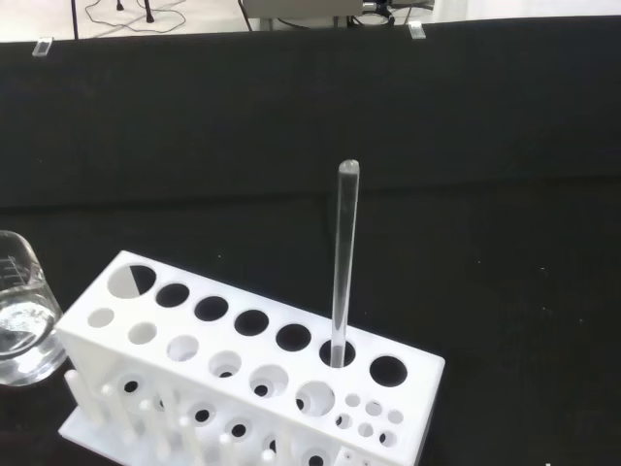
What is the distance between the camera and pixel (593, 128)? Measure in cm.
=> 65.8 cm
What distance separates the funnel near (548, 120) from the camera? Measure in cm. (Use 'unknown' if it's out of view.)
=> unknown
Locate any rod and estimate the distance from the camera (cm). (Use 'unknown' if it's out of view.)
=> (343, 262), 26.4 cm
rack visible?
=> Yes
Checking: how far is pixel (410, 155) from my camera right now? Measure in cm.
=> 62.6 cm
